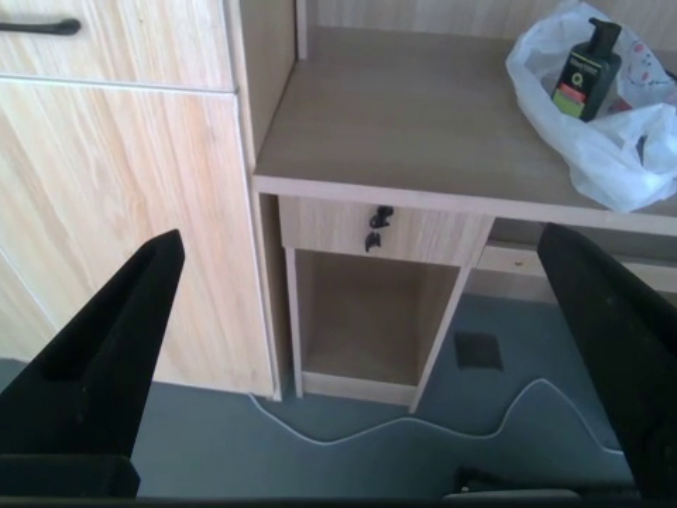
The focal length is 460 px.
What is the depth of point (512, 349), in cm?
117.8
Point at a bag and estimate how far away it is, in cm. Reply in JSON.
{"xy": [624, 150], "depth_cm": 52.7}
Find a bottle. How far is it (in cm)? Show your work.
Position in the image: (593, 61)
Edges: (567, 58), (614, 78)
Size in pixels = sqrt((614 - 567)^2 + (78 - 58)^2) = 51 px
True size: about 6.6 cm
Depth = focal length * true size / size in pixels = 460 * 6.6 / 51 = 59.5 cm
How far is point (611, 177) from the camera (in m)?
0.54
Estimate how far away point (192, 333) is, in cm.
87.9
